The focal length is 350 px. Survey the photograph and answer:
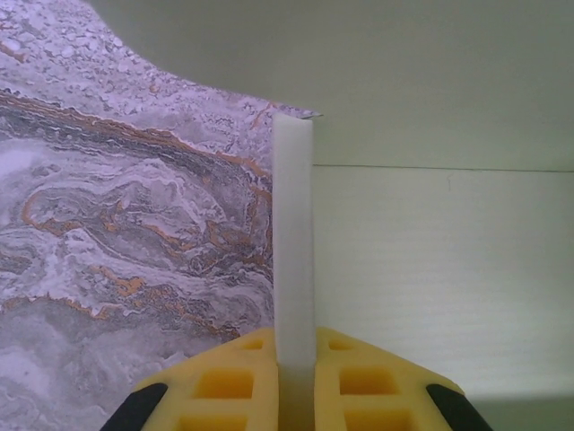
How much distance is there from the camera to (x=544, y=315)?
0.114 m

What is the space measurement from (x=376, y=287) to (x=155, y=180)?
3.08 inches

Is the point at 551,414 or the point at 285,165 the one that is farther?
the point at 551,414

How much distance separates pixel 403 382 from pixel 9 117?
0.133 m

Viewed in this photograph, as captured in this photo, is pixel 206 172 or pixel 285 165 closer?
pixel 285 165

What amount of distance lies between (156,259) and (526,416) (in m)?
0.125

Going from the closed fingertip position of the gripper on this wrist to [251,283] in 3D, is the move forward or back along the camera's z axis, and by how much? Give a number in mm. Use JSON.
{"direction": "forward", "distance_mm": 19}

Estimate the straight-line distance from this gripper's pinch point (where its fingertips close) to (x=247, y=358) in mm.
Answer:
23

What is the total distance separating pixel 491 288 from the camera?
11.3 centimetres

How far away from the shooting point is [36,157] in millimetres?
109

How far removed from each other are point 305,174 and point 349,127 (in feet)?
0.065

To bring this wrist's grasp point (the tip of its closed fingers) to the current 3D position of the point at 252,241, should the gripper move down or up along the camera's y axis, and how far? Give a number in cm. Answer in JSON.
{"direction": "up", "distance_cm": 2.7}

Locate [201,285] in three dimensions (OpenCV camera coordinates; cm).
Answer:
(-2.8, 2.2, 11.0)

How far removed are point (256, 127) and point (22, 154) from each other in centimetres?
7.4

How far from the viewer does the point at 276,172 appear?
7.6 cm

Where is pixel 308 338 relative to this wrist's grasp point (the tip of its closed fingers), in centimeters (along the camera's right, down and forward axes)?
(0.2, -1.0, -2.2)

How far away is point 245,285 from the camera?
0.367 feet

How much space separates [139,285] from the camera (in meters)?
0.107

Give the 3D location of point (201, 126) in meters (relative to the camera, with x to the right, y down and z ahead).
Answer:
(-0.030, -0.030, 0.118)

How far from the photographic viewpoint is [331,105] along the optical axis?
7.4 cm

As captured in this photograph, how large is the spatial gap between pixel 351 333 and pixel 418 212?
0.045m

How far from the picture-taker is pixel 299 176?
0.075 m

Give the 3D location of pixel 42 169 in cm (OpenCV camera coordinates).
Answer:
(-7.7, -1.5, 10.8)

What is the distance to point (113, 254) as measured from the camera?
10.7 centimetres
